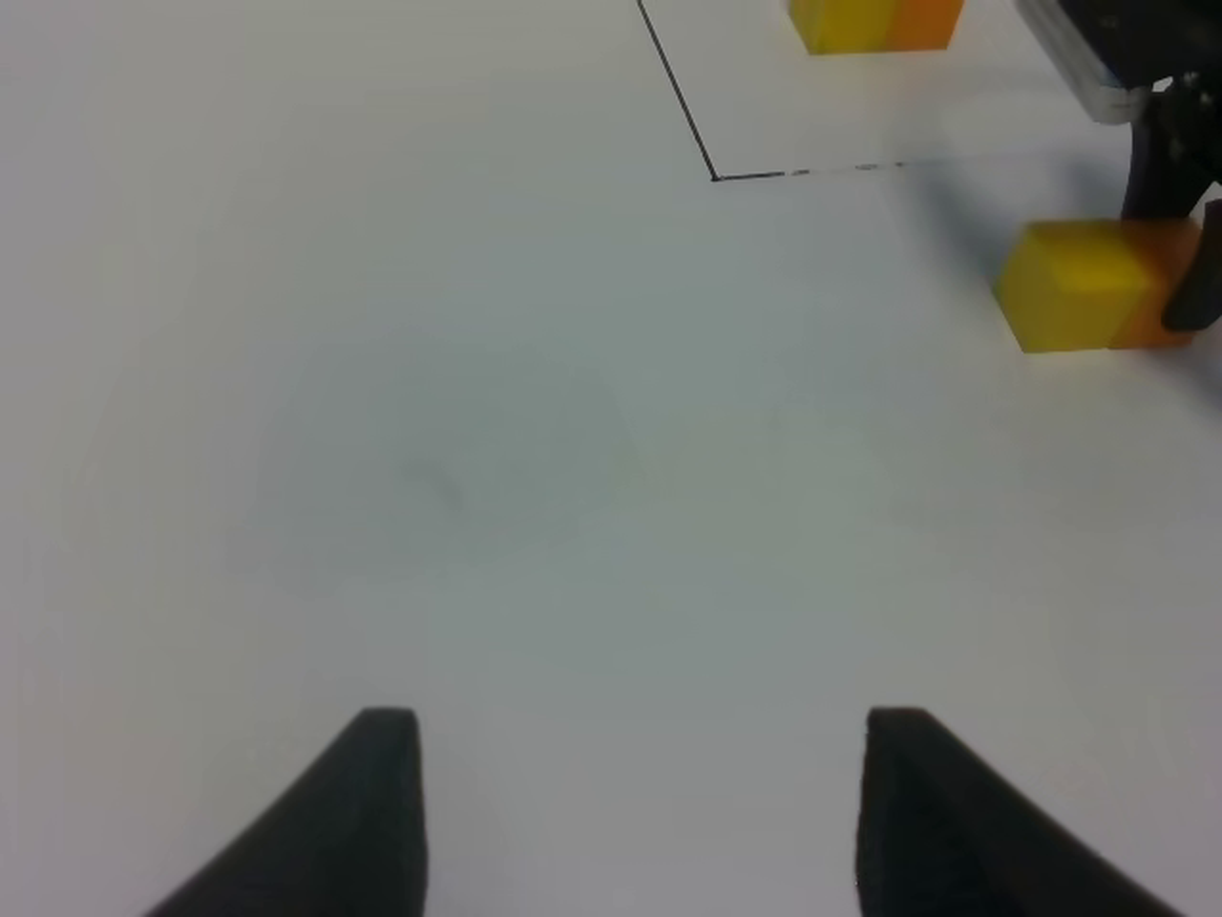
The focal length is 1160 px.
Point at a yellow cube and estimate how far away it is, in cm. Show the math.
Pixel: (1079, 287)
Opposite edges: (1098, 219), (1099, 347)
Apparent span = sqrt((1099 - 1098)^2 + (347 - 219)^2) = 128 px
Actual span: about 5.2 cm
Distance from the camera = focal length * actual span / apparent span = 1160 * 5.2 / 128 = 47.1 cm
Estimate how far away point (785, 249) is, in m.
0.514
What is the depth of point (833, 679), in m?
0.391
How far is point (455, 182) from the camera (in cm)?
53.0
